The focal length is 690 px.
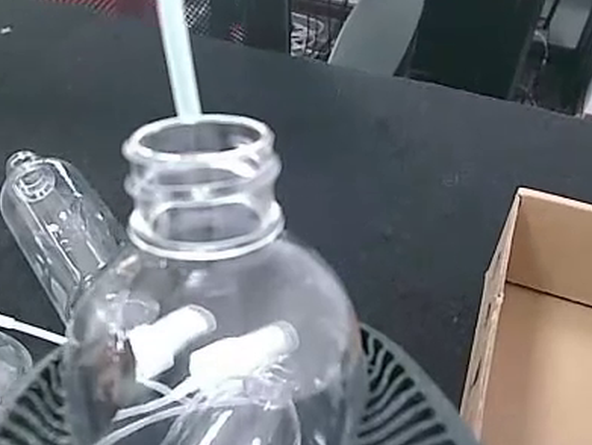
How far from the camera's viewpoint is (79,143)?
0.377 m

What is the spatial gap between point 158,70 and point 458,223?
22.9 centimetres

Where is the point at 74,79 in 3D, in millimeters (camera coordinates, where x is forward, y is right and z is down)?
(429, -140, -91)

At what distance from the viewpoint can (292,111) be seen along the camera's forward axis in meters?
0.391

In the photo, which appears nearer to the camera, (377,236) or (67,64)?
(377,236)

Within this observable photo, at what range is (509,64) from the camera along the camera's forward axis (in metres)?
1.569

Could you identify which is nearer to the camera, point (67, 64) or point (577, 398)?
point (577, 398)

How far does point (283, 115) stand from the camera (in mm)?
388

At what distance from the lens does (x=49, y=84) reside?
424 millimetres

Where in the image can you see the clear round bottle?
(206, 252)

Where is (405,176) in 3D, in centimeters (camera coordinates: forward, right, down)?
(35.1, 5.5, -2.3)

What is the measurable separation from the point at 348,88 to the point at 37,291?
8.59 inches

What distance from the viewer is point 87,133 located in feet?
1.260

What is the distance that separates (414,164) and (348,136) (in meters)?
0.039

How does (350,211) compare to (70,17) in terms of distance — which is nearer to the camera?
(350,211)

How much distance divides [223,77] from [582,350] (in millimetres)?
245

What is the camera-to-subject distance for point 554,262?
32.5 centimetres

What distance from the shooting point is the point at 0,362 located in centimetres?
24.9
